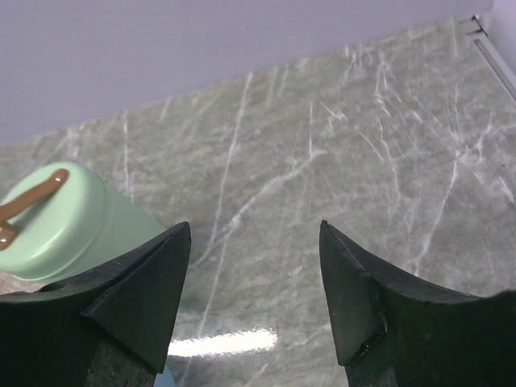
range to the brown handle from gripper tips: 21.9 centimetres
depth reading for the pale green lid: 25.2 centimetres
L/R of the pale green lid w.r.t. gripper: Left
